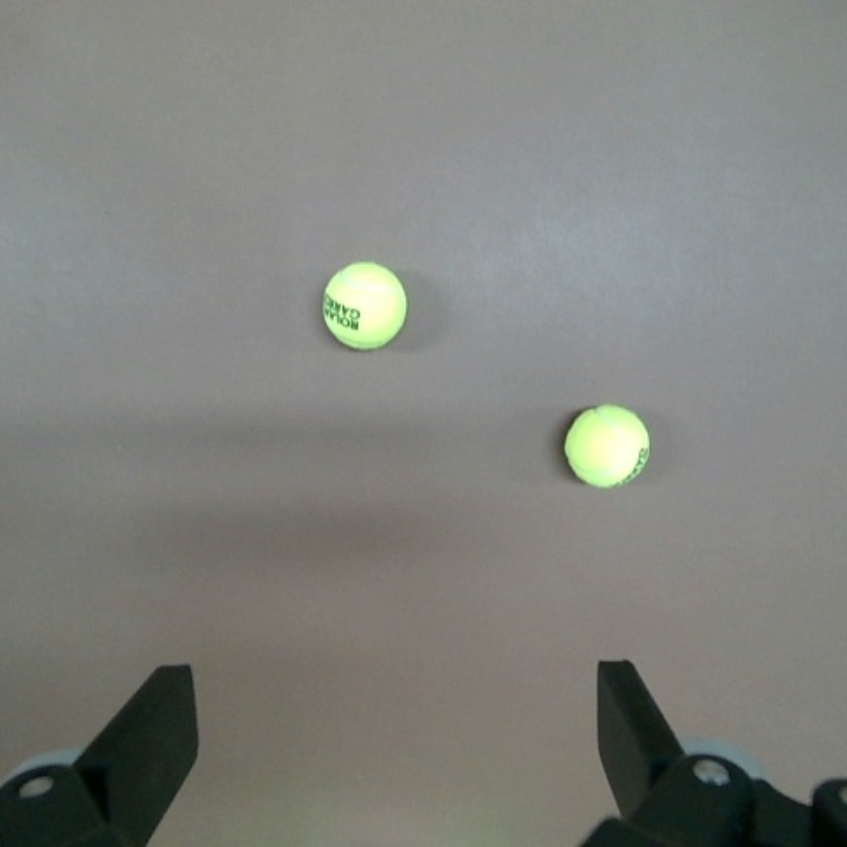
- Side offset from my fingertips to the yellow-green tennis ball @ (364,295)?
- left 4.5 cm
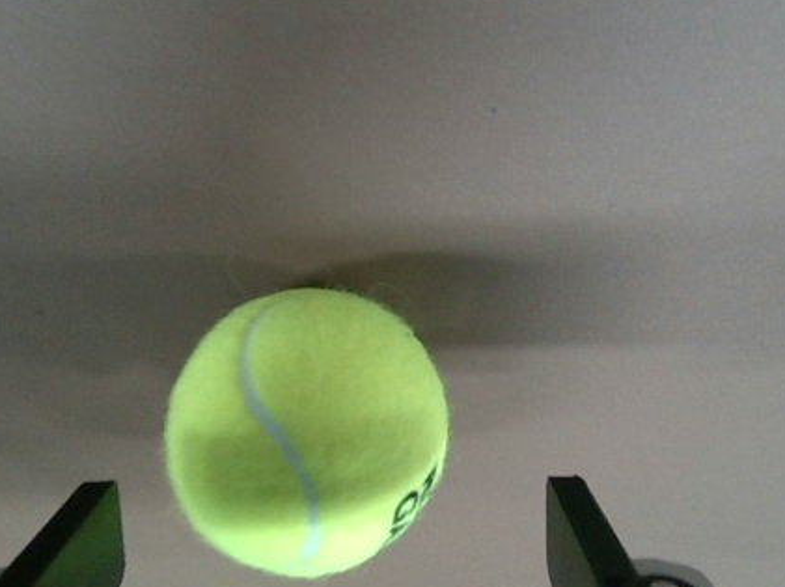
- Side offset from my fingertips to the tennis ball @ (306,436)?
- left 0.5 cm
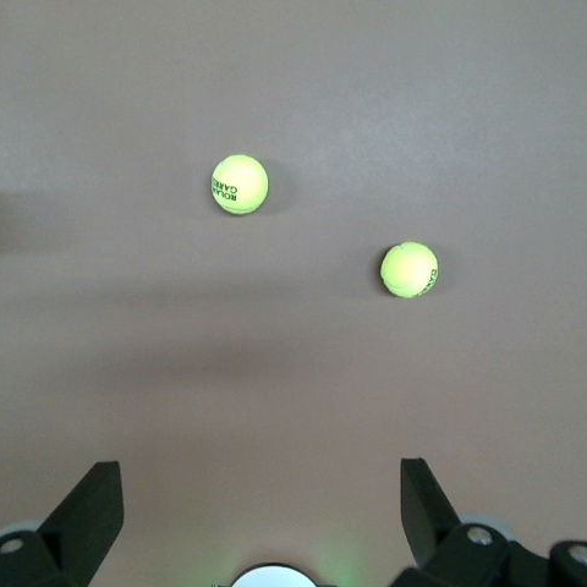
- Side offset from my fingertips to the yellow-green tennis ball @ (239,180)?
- left 4.6 cm
